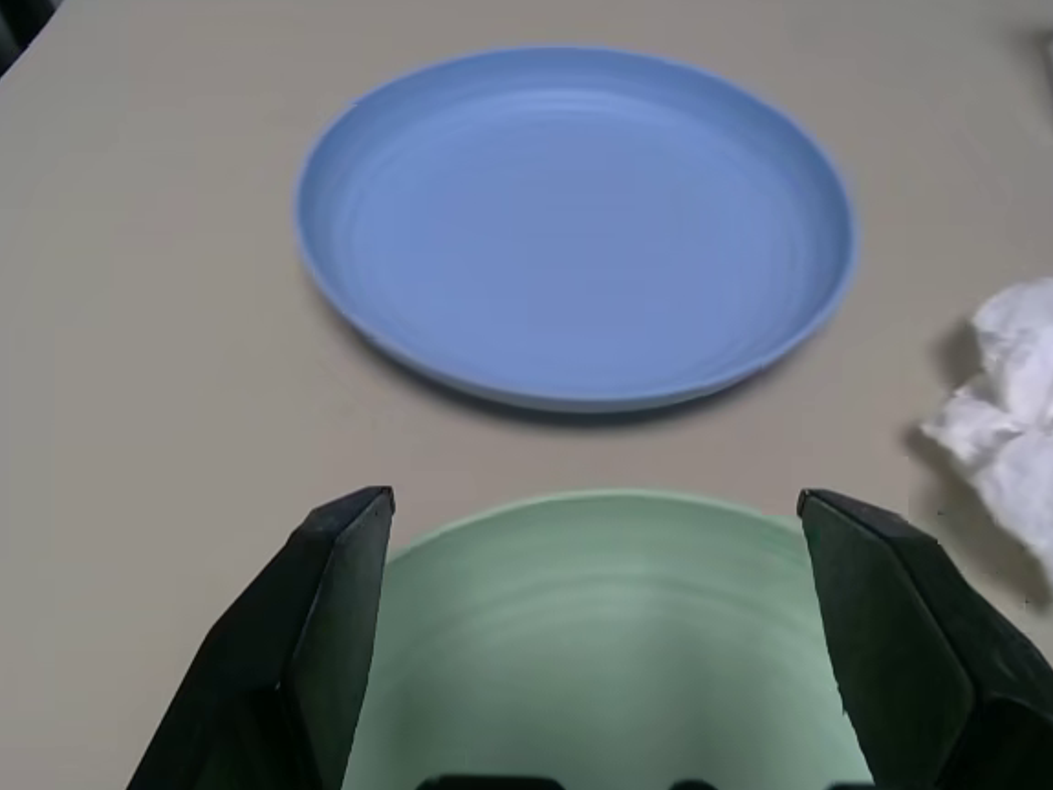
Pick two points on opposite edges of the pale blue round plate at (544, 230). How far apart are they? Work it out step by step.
True span ≈ 18.4 cm
Opposite edges: (299, 230), (854, 230)
Span in the image = 854 - 299 = 555 px
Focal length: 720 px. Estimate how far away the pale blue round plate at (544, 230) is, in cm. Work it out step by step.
Distance from the camera = focal length · true span / span in the image = 720 · 18.4 / 555 = 23.9 cm
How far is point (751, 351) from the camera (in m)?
0.23
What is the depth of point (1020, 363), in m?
0.21
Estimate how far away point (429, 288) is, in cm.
24.1
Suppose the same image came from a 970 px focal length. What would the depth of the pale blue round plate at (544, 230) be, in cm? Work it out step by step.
Distance from the camera = focal length · true span / span in the image = 970 · 18.4 / 555 = 32.2 cm
